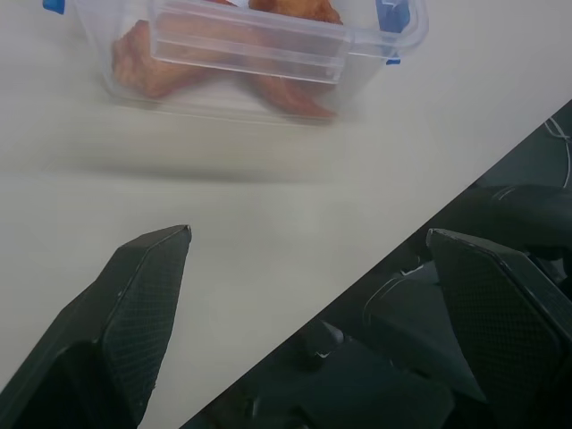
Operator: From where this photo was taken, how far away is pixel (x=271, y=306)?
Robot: 150 mm
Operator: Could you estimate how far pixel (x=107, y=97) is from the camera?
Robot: 154 mm
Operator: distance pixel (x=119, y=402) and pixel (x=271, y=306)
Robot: 93 mm
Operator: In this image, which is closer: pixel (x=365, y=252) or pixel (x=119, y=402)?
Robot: pixel (x=119, y=402)
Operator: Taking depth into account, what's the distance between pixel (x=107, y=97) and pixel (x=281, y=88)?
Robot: 81 mm
